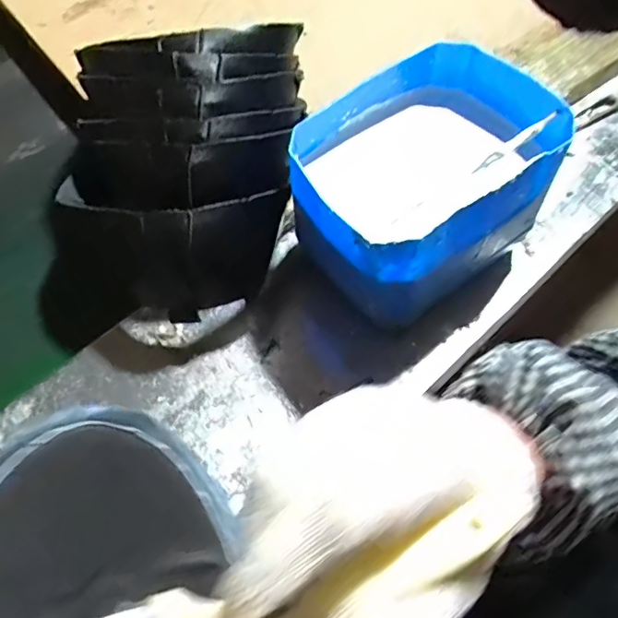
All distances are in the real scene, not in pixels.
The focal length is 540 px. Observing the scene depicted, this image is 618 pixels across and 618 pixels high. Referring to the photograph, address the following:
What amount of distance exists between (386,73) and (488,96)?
87mm

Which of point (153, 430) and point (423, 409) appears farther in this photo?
point (153, 430)

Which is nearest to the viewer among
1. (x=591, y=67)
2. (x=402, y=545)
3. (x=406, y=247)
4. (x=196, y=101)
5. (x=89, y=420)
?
(x=402, y=545)

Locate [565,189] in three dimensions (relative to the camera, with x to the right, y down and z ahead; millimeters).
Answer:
(267, -124, 558)

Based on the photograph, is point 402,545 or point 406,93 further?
point 406,93

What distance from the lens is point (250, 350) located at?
440 millimetres

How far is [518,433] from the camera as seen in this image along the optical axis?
237 millimetres

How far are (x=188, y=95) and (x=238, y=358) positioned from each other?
20.4 centimetres

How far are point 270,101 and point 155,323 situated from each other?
0.687ft

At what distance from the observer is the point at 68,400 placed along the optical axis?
1.400 ft

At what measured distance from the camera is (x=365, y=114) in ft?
1.428

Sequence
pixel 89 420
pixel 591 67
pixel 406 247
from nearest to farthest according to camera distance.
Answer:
pixel 89 420 < pixel 406 247 < pixel 591 67

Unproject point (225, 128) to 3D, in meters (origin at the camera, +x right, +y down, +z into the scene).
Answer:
(-0.062, -0.133, 0.395)

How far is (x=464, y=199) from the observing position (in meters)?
0.477

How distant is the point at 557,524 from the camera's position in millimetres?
230

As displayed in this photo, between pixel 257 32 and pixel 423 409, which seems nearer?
pixel 423 409

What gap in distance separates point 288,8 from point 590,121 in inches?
13.36

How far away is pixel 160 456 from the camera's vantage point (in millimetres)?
308

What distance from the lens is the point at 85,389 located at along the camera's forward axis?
431 mm

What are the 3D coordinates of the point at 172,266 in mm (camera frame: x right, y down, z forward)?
(-102, -32, 402)

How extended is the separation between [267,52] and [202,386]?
0.272 m

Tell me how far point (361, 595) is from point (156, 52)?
15.72 inches

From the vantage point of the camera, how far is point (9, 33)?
64.9 centimetres
